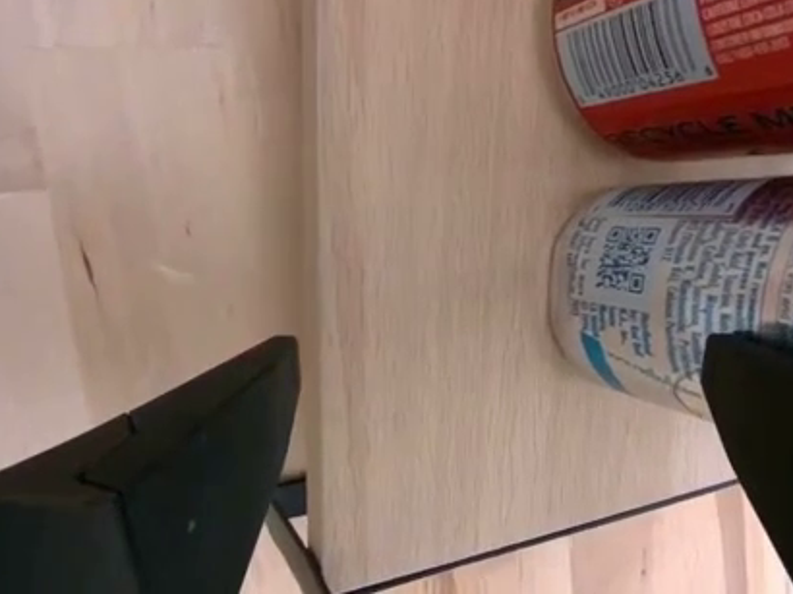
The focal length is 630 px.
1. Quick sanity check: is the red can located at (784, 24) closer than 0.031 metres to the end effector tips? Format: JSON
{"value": false}
